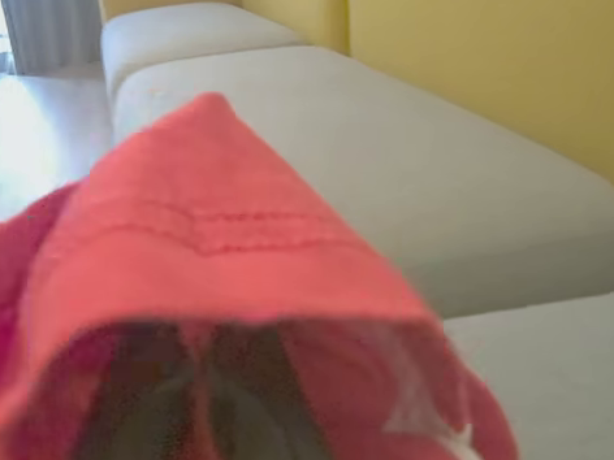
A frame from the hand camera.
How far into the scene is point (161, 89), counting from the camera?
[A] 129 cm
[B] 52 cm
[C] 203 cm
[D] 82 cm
A

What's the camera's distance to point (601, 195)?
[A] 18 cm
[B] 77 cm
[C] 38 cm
B

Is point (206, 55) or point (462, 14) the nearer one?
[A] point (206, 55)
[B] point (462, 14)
B

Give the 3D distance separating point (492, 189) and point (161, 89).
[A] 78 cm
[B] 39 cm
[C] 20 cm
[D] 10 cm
A

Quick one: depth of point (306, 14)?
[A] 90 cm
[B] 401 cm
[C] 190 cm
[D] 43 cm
C

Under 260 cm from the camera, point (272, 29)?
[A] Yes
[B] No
A

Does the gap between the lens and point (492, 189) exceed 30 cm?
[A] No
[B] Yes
B

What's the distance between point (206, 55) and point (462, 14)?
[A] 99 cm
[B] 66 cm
B

